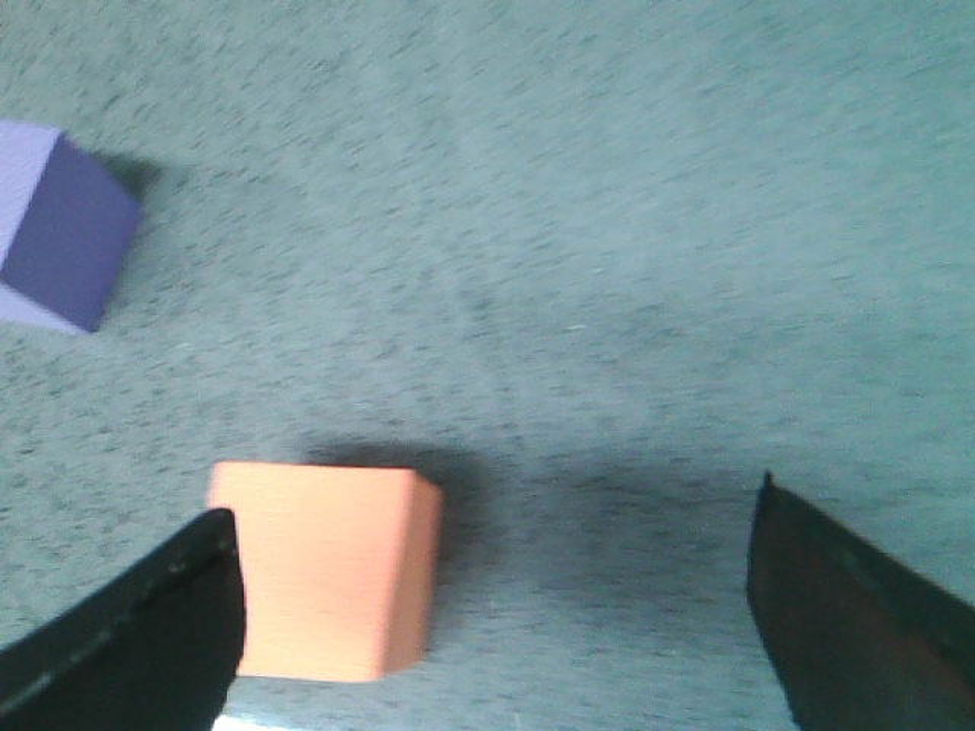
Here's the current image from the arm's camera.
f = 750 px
Is the purple cube seen at (69, 220) still farther away than 0.1 metres along the line the tool tip is pointing? Reply YES or NO. YES
Is the orange cube seen at (337, 541) still farther away than 0.04 metres along the line the tool tip is pointing? Reply YES or NO. YES
Would you need to slide right to line up with the purple cube seen at (69, 220)? Reply YES or NO. NO
